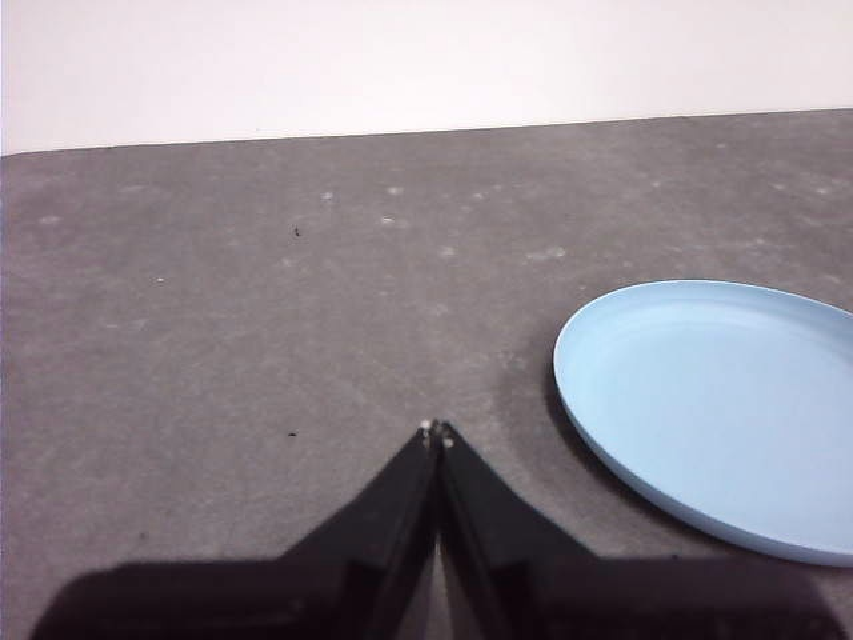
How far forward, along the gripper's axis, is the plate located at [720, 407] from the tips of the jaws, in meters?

0.16m.

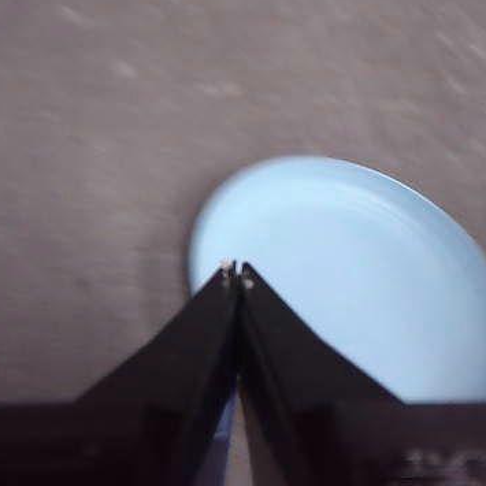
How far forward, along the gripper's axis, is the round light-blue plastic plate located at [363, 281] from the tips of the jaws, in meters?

0.22m.

